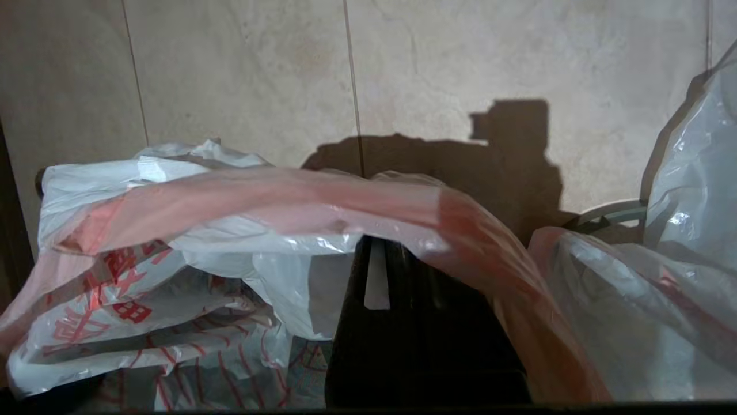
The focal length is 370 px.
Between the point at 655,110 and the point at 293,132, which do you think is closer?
the point at 655,110

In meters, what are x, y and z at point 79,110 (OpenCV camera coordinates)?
(-0.426, -0.145, 0.535)

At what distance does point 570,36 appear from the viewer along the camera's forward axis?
32.1 cm

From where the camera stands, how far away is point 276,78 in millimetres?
420

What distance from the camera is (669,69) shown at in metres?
0.303

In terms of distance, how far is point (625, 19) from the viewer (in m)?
0.306

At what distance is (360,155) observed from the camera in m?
0.406

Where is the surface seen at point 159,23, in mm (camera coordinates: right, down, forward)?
(-264, -232, 457)

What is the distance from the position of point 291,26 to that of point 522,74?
24.7 centimetres

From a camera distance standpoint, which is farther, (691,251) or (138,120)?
(138,120)

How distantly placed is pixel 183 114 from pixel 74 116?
0.693 feet

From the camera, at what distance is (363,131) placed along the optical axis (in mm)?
399

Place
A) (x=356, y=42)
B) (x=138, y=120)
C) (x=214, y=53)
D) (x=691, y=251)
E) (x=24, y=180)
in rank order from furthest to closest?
(x=24, y=180), (x=138, y=120), (x=214, y=53), (x=356, y=42), (x=691, y=251)

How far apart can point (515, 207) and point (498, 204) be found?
0.63 inches

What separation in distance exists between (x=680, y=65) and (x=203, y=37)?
0.484 metres

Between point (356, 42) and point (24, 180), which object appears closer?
point (356, 42)

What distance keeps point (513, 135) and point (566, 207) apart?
0.084 m

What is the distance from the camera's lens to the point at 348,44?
0.385 metres

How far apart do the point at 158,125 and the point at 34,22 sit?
0.260 m

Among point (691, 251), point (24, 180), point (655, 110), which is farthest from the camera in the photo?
point (24, 180)

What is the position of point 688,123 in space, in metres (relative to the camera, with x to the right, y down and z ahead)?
(0.245, -0.066, 0.282)

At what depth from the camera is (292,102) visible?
419 millimetres

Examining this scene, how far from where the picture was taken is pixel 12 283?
1.975ft
